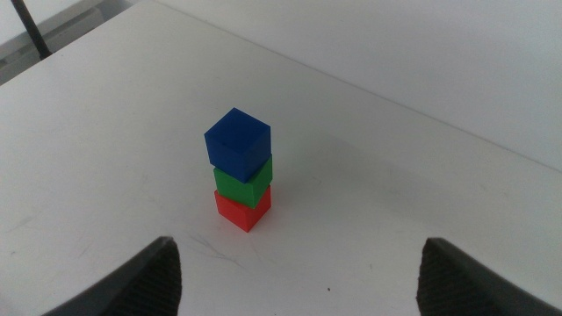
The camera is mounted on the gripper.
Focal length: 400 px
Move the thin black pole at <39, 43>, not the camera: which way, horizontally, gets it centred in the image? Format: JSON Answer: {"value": "right"}
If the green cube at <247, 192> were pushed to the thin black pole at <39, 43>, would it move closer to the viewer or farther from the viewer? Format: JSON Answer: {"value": "farther"}
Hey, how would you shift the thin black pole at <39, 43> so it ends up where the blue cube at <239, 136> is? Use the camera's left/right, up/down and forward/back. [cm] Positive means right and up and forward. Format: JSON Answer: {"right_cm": 41.9, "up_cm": -20.2, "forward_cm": -36.6}
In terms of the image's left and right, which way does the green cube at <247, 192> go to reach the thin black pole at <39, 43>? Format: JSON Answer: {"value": "left"}
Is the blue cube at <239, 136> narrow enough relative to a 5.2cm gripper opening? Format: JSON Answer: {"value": false}
